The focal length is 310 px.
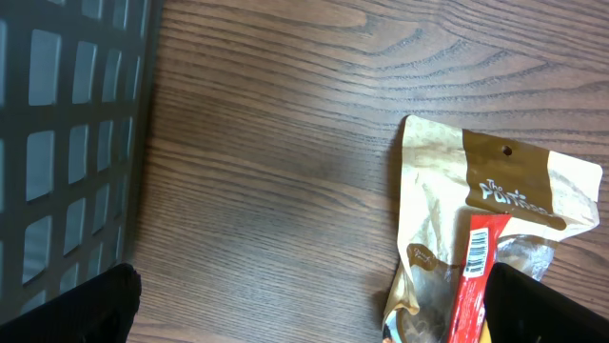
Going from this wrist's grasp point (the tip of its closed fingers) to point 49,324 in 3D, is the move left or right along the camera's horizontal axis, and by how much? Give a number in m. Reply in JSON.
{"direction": "left", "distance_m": 0.048}

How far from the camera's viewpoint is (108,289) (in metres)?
0.076

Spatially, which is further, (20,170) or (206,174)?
(206,174)

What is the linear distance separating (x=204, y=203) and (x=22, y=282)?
125 mm

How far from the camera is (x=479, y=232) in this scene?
0.197m

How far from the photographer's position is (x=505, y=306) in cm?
7.6

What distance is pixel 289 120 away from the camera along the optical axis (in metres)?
0.233

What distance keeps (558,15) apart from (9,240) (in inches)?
13.20

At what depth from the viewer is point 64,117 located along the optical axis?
140 millimetres

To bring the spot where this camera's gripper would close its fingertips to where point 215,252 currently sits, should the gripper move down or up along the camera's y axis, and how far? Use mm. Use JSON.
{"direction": "down", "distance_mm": 34}

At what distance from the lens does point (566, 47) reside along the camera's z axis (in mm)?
217

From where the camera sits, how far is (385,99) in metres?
0.228

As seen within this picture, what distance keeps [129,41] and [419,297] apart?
0.901 ft

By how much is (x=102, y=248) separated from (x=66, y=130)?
0.304 ft

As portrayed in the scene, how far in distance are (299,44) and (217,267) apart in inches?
7.47

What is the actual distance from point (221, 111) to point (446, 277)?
20.6 centimetres

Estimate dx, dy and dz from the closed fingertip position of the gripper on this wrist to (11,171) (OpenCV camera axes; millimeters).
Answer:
(-111, -34, 21)

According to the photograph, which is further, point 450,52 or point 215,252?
point 215,252

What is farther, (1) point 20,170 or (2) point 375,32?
(2) point 375,32

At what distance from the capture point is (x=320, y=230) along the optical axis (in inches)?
9.87

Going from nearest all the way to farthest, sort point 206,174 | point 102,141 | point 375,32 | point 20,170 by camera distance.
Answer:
point 20,170
point 102,141
point 375,32
point 206,174

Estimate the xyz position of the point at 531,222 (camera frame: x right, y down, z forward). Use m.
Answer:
(0.150, 0.033, 0.203)

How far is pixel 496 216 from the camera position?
0.200 m

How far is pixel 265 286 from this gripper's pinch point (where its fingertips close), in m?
0.183

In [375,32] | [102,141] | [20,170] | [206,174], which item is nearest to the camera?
[20,170]

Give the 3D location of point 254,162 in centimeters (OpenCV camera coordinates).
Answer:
(-4.0, -0.8, 24.0)

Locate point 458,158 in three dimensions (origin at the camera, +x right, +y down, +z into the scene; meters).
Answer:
(0.106, -0.010, 0.216)
